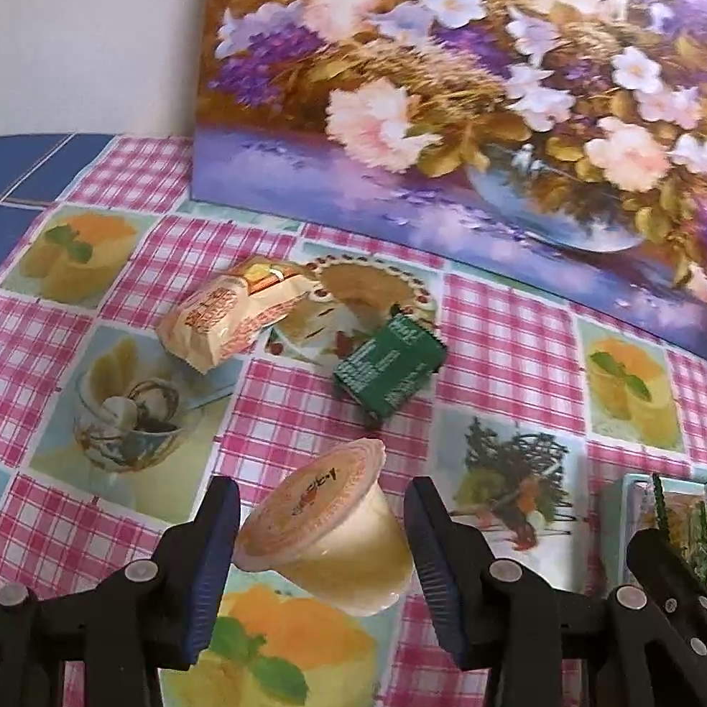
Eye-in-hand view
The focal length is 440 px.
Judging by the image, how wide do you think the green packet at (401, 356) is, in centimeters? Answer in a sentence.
The breadth of the green packet at (401, 356) is about 4.5 cm.
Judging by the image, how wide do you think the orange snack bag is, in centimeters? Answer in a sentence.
The breadth of the orange snack bag is about 4.6 cm.
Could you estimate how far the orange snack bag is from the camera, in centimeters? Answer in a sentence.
The photo places the orange snack bag at a depth of 27.9 cm.
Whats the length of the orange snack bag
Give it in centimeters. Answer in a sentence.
The real-world length of the orange snack bag comes to approximately 9.9 cm.
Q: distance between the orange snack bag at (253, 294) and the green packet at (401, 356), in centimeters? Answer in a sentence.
In the real scene, the orange snack bag at (253, 294) and the green packet at (401, 356) are separated by 10.2 cm, point to point.
